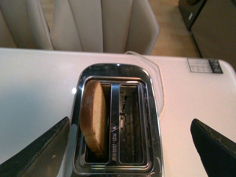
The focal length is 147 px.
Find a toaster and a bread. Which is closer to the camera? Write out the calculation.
Toaster: pixel (151, 122), depth ~ 25.8 cm
Bread: pixel (94, 118), depth ~ 22.0 cm
Depths: 22.0 < 25.8
Closer to the camera: bread
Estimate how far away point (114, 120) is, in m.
0.253
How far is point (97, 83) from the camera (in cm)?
25.5
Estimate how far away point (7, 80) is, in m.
0.512
